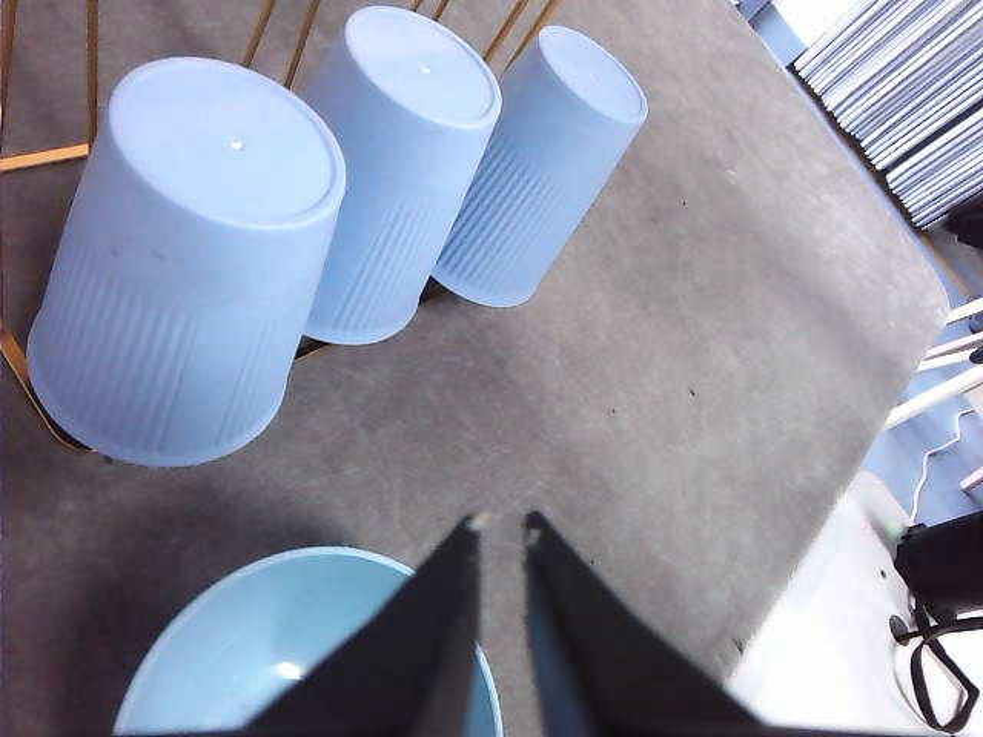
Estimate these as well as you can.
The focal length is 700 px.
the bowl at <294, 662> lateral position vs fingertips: left 8 cm
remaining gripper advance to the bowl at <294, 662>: 10 cm
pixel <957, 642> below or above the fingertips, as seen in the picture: below
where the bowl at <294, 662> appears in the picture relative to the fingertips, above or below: below
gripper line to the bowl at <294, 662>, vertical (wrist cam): down 12 cm
